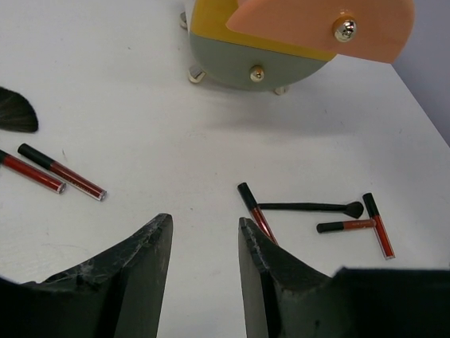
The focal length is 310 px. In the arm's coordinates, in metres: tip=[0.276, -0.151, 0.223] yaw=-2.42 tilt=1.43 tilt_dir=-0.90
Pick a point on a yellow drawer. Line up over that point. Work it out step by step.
Yellow drawer: at (212, 17)
Spot straight below the gripper: (139, 301)
Offset right in the picture ≈ 0.025 m
Offset up in the picture ≈ 0.301 m
Picture right, in the arm's axes = (cos(yaw), sin(yaw)) = (cos(-2.42), sin(-2.42)) = (-0.751, -0.661)
Picture up, in the arm's axes = (-sin(yaw), cos(yaw)) = (0.661, -0.751)
Move = offset right × picture right + offset up × picture up = 0.025 × (-0.751, -0.661) + 0.301 × (0.661, -0.751) = (0.180, -0.243) m
Goal = tip + move = (0.276, -0.151) + (0.180, -0.243) = (0.456, -0.394) m
Distance to move = √(0.180² + (-0.243)²) = 0.302 m
Lined up already (within 0.02 m)? 0.302 ≥ 0.02, so no
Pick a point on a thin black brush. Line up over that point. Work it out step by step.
Thin black brush: at (311, 206)
Spot straight below the gripper: (139, 301)
Offset right in the picture ≈ 0.222 m
Offset up in the picture ≈ 0.145 m
Picture right, in the arm's axes = (cos(yaw), sin(yaw)) = (cos(-2.42), sin(-2.42)) = (-0.751, -0.661)
Picture up, in the arm's axes = (-sin(yaw), cos(yaw)) = (0.661, -0.751)
Move = offset right × picture right + offset up × picture up = 0.222 × (-0.751, -0.661) + 0.145 × (0.661, -0.751) = (-0.071, -0.256) m
Goal = tip + move = (0.276, -0.151) + (-0.071, -0.256) = (0.205, -0.407) m
Distance to move = √((-0.071)² + (-0.256)²) = 0.266 m
Lined up already (within 0.02 m)? 0.266 ≥ 0.02, so no
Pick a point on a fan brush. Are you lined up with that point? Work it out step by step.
Fan brush: at (5, 109)
Spot straight below the gripper: (139, 301)
Offset right in the picture ≈ -0.180 m
Offset up in the picture ≈ 0.193 m
Picture right, in the arm's axes = (cos(yaw), sin(yaw)) = (cos(-2.42), sin(-2.42)) = (-0.751, -0.661)
Picture up, in the arm's axes = (-sin(yaw), cos(yaw)) = (0.661, -0.751)
Move = offset right × picture right + offset up × picture up = -0.180 × (-0.751, -0.661) + 0.193 × (0.661, -0.751) = (0.263, -0.026) m
Goal = tip + move = (0.276, -0.151) + (0.263, -0.026) = (0.539, -0.177) m
Distance to move = √(0.263² + (-0.026)²) = 0.264 m
Lined up (within 0.02 m)? 0.264 ≥ 0.02, so no
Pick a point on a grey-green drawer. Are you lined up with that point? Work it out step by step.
Grey-green drawer: at (279, 69)
Spot straight below the gripper: (139, 301)
Offset right in the picture ≈ 0.151 m
Offset up in the picture ≈ 0.326 m
Picture right, in the arm's axes = (cos(yaw), sin(yaw)) = (cos(-2.42), sin(-2.42)) = (-0.751, -0.661)
Picture up, in the arm's axes = (-sin(yaw), cos(yaw)) = (0.661, -0.751)
Move = offset right × picture right + offset up × picture up = 0.151 × (-0.751, -0.661) + 0.326 × (0.661, -0.751) = (0.102, -0.345) m
Goal = tip + move = (0.276, -0.151) + (0.102, -0.345) = (0.378, -0.496) m
Distance to move = √(0.102² + (-0.345)²) = 0.360 m
Lined up (within 0.02 m)? 0.360 ≥ 0.02, so no
